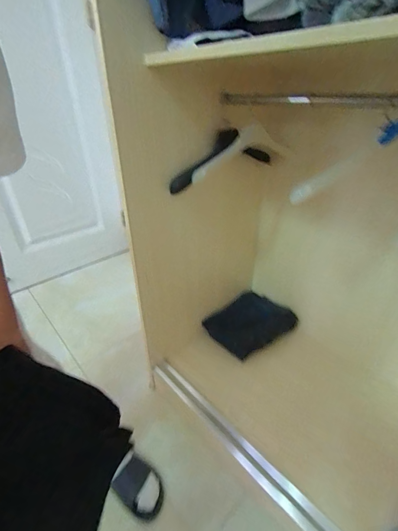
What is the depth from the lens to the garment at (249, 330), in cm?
122.3
